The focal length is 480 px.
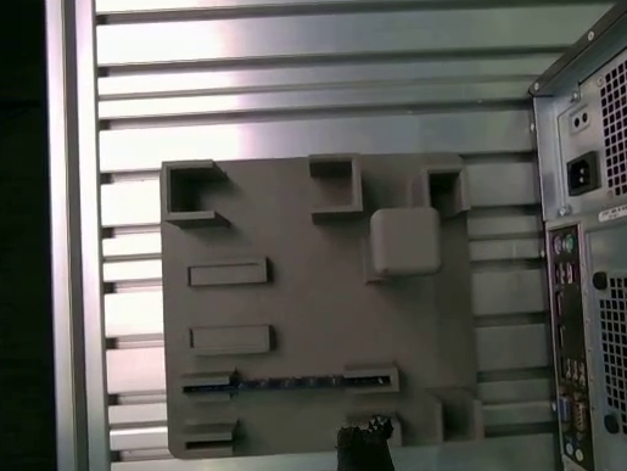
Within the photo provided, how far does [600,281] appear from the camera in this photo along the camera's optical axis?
26.6 cm

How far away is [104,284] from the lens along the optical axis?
351 millimetres

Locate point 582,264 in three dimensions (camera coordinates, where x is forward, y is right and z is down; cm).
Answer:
(28.6, 16.5, 1.8)

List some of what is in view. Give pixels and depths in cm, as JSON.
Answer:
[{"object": "pale grey moulded tray", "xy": [311, 304], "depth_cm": 33.7}]

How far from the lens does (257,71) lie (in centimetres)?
36.4

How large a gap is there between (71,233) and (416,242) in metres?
0.266

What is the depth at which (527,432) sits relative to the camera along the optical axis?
0.332 metres

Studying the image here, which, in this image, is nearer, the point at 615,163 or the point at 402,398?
the point at 615,163

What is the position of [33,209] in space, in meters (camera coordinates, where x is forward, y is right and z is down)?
(1.185, -0.675, -0.061)

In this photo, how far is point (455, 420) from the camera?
12.17 inches

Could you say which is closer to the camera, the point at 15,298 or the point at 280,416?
the point at 280,416

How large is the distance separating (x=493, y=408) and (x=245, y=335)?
0.606 ft

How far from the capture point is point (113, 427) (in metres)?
0.339

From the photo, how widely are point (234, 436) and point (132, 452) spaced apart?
0.078 m

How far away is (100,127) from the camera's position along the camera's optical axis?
36.4 centimetres

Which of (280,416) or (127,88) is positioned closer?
(280,416)

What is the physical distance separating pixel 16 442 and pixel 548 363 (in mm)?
1250

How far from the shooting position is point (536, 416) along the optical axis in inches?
13.08
